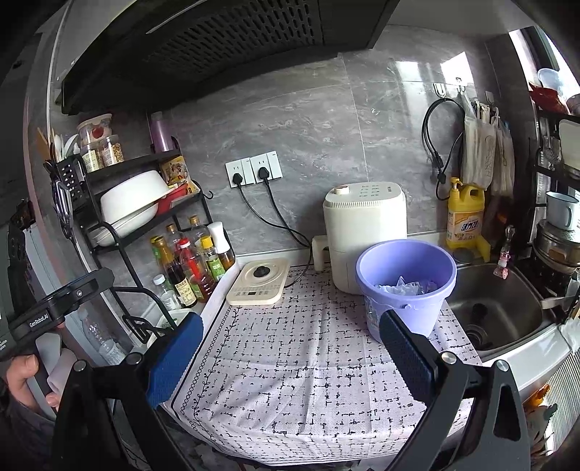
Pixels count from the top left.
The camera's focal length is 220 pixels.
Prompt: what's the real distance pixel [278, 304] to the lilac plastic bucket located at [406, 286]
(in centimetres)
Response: roughly 35.3 centimetres

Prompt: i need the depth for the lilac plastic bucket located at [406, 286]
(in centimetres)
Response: I'd estimate 38.5 centimetres.

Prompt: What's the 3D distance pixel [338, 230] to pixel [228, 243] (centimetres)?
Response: Looks like 44.1 centimetres.

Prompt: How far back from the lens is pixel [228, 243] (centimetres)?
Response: Somewhere near 78.6 centimetres.

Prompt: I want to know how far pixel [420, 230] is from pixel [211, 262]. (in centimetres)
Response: approx 72.0 centimetres

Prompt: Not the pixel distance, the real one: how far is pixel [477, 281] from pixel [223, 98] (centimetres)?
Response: ~100.9 centimetres

